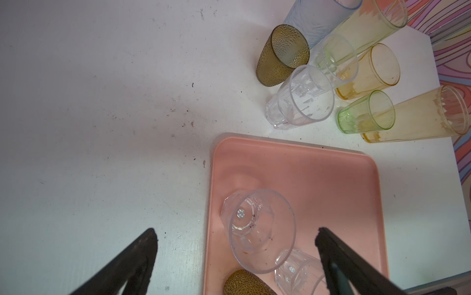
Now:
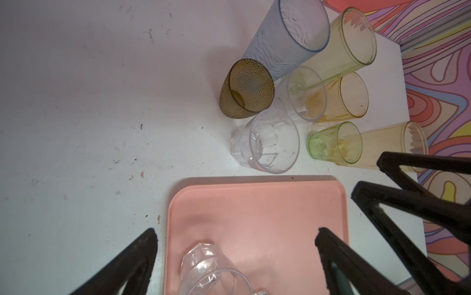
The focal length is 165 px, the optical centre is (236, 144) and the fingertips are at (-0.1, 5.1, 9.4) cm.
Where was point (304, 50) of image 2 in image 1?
[341, 8]
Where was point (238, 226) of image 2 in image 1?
[272, 182]
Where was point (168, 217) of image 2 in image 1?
[212, 163]
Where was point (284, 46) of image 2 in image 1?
[321, 7]
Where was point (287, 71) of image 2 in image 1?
[322, 36]
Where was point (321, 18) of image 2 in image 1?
out of view
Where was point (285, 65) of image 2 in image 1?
[321, 28]
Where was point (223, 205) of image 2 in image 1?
[259, 161]
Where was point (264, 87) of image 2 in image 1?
[300, 53]
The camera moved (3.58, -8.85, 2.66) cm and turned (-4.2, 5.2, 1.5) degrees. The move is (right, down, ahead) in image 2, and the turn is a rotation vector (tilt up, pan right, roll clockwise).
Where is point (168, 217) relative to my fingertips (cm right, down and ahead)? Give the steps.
Same point in image 1: (212, 163)
Lens distortion: small
Corrected for the turn = (212, 163) rotated by (4.2, -5.2, -1.5) degrees = (197, 152)
Disparity in y = 152 - 217 = -65 px
Pixels from centre = 152 - 144 = 8 px
Depth = (focal length * move down - pixels from centre * move ahead) / disparity = (165 * (-8.85) - 8 * 2.66) / (-65) = (-1460.25 - 21.28) / (-65) = -1481.53 / (-65) = 22.8 cm
Right of the camera ≈ -9.4 cm
Down from the camera ≈ 9.4 cm
From the fingertips = (right, down, depth) - fingertips = (-9.4, 9.4, 22.8) - (-0.1, 5.1, 9.4) = (-9.3, 4.3, 13.4) cm
Between the fingers? no
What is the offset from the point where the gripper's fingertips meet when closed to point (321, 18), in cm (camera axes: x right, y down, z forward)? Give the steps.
Same point in image 1: out of view, so can't triangulate
Depth by eye ≈ 21.9 cm
Right of the camera ≈ 11.2 cm
Down from the camera ≈ -15.6 cm
From the fingertips = (right, down, depth) - fingertips = (11.2, -15.6, 21.9) - (-0.1, 5.1, 9.4) = (11.3, -20.7, 12.5) cm
Between the fingers? no
